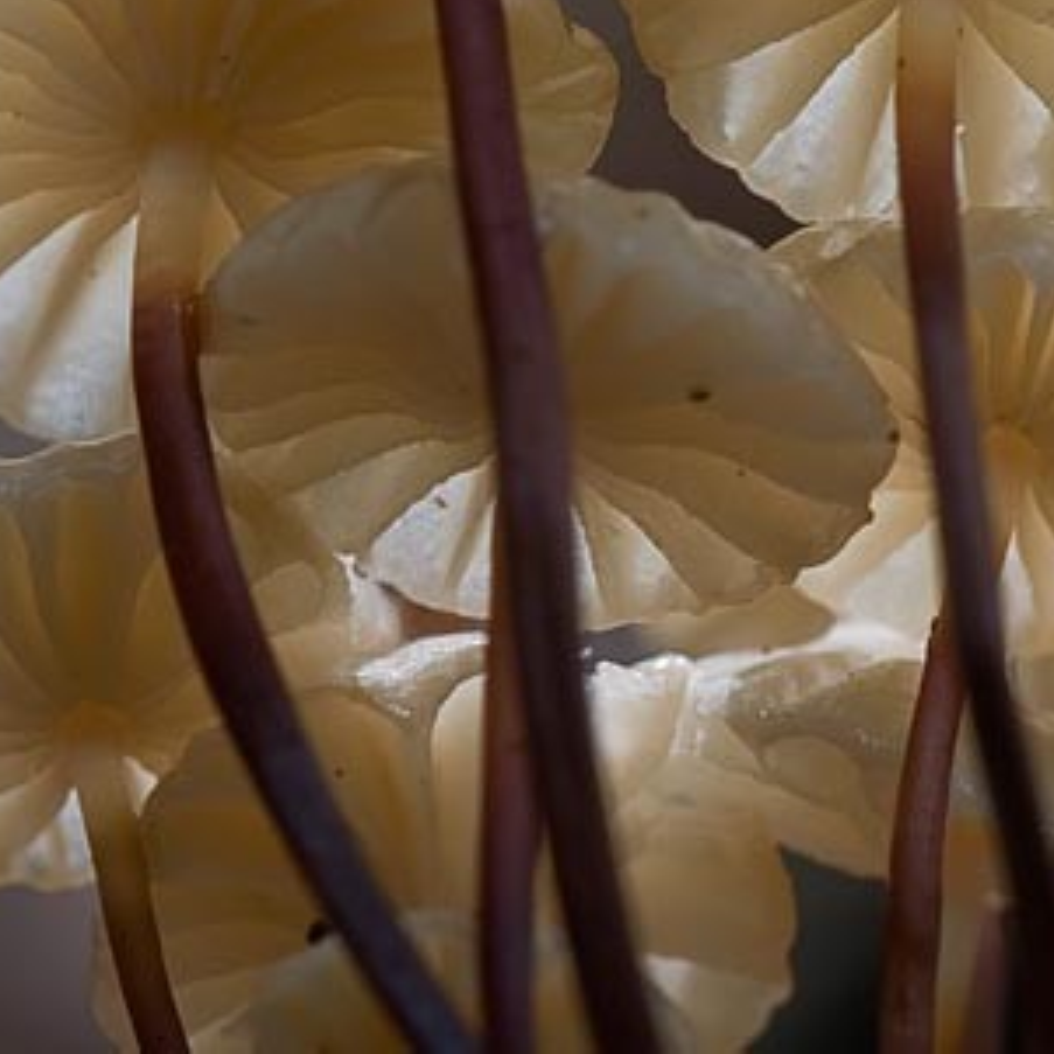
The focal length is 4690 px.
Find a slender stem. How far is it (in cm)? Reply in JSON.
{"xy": [236, 614], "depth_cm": 7.7}
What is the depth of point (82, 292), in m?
0.086
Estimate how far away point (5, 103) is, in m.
0.083
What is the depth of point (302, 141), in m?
0.085
